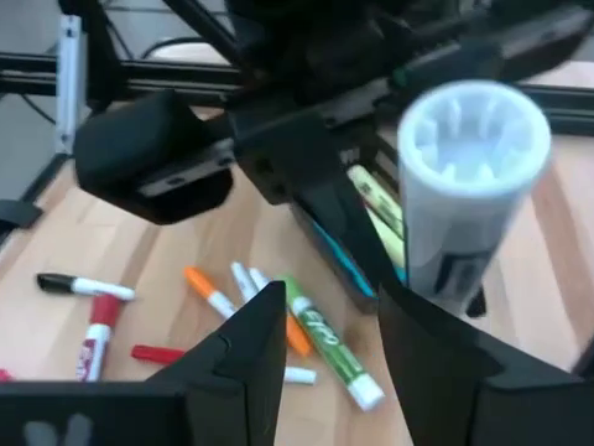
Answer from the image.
depth at point (151, 258): 35.6 cm
depth reading for point (507, 348): 6.8 cm
distance from camera to point (188, 222): 38.2 cm
farther from camera (point (198, 275) vs point (376, 31)): point (198, 275)
depth reading for point (36, 343): 30.5 cm
point (365, 161) camera depth: 38.9 cm
